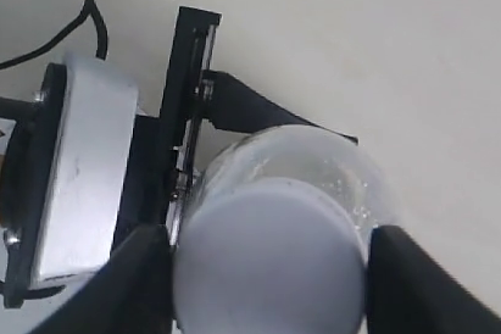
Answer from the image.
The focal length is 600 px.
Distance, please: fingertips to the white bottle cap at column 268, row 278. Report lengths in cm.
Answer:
roughly 2.0cm
